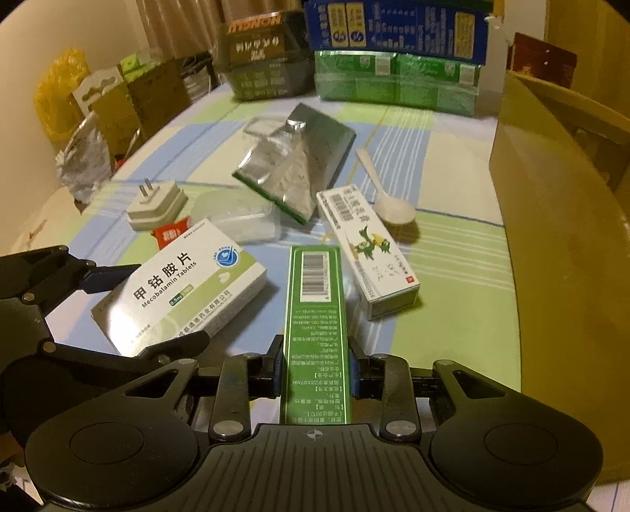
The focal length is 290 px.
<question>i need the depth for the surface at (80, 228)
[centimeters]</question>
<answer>The surface at (80, 228) sits 34.4 centimeters from the camera.</answer>
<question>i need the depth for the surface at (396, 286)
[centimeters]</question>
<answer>The surface at (396, 286) sits 19.4 centimeters from the camera.</answer>
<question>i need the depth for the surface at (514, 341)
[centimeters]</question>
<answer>The surface at (514, 341) sits 17.6 centimeters from the camera.</answer>
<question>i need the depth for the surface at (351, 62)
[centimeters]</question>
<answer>The surface at (351, 62) sits 36.6 centimeters from the camera.</answer>
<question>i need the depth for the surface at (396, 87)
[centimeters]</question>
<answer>The surface at (396, 87) sits 37.4 centimeters from the camera.</answer>
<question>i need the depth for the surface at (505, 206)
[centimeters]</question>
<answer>The surface at (505, 206) sits 23.2 centimeters from the camera.</answer>
